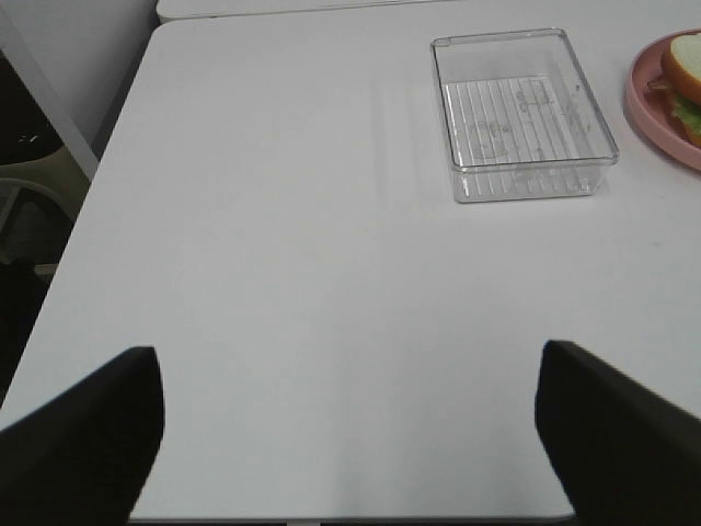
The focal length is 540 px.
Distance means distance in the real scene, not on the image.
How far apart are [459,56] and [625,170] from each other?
0.676 ft

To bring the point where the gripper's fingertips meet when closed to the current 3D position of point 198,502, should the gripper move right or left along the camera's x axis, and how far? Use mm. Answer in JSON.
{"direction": "left", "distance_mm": 95}

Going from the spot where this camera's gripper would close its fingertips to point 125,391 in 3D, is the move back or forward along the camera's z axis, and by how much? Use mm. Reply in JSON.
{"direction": "back", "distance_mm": 19}

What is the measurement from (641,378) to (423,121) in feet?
1.01

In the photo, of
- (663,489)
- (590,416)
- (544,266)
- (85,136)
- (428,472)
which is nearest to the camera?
(663,489)

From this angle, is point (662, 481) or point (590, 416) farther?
point (590, 416)

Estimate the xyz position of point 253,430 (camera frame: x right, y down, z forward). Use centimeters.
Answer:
(-6.5, 13.1, 37.3)

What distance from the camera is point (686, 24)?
2.019ft

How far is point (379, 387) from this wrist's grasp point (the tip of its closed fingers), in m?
0.27

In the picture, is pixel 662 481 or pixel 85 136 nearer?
pixel 662 481

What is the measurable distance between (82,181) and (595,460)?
0.62 meters

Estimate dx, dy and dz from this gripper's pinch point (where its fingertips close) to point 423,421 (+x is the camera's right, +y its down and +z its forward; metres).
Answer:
(0.051, 0.092, 0.246)

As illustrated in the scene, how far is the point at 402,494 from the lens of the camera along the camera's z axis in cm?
34.0

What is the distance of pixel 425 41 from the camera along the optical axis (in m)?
0.64

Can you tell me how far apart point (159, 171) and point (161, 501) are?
309 mm

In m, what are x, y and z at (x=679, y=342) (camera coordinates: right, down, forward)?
(0.235, 0.073, 0.387)

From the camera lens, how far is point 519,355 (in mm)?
390

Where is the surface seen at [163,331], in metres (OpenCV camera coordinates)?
(-0.145, 0.073, 0.426)

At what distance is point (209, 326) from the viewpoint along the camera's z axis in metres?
0.43

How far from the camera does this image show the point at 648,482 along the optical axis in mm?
82

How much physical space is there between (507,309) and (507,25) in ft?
1.27

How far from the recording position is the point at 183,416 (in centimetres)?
38.2

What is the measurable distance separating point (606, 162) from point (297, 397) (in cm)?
30.5

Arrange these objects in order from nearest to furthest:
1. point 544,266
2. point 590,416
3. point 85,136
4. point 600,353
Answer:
point 590,416 → point 600,353 → point 544,266 → point 85,136

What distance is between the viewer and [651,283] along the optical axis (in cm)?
41.8

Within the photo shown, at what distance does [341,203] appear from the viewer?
49.4 cm

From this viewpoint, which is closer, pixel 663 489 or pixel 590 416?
pixel 663 489
